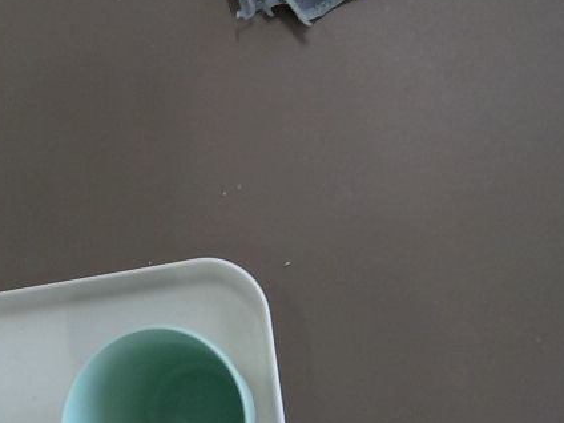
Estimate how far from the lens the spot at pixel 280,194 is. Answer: roughly 13.3 in
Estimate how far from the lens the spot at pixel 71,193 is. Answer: roughly 13.8 in
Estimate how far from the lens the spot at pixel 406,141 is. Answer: roughly 13.4 in
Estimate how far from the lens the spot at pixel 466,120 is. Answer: roughly 13.3 in
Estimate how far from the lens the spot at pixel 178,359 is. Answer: roughly 12.0 in
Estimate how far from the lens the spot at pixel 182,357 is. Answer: roughly 12.0 in
